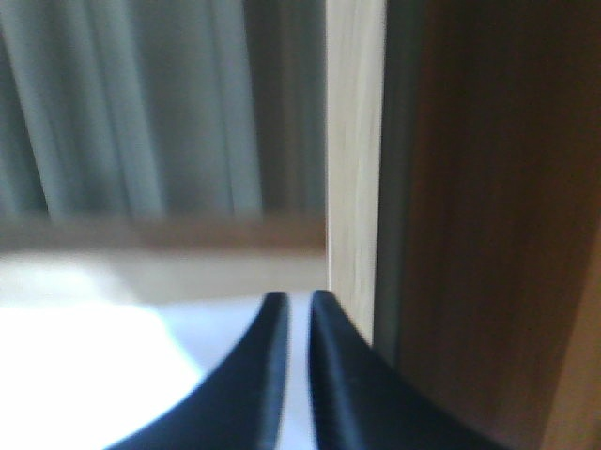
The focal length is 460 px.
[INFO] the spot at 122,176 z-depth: 25 inches
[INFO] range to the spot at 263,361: 3 inches
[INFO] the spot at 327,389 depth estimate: 3 inches
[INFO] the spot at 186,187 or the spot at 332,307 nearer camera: the spot at 332,307
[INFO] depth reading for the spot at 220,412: 3 inches
